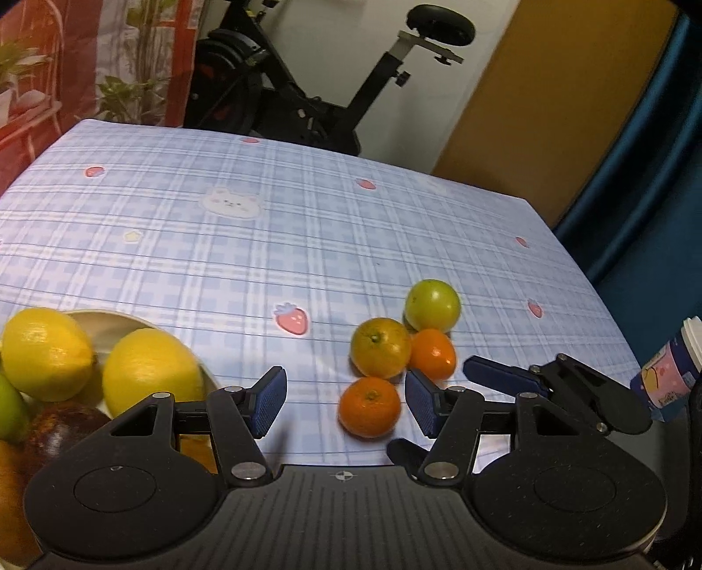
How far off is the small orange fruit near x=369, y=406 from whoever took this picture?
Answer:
181 mm.
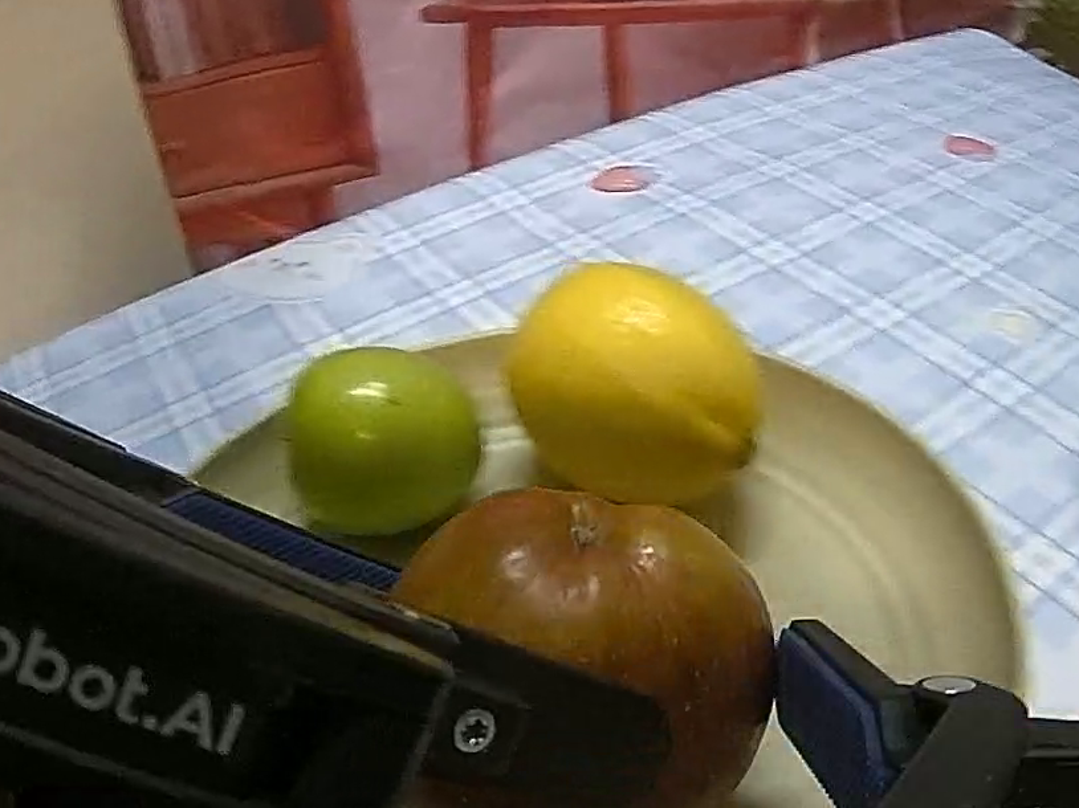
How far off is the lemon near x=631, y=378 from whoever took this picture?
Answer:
207 mm.
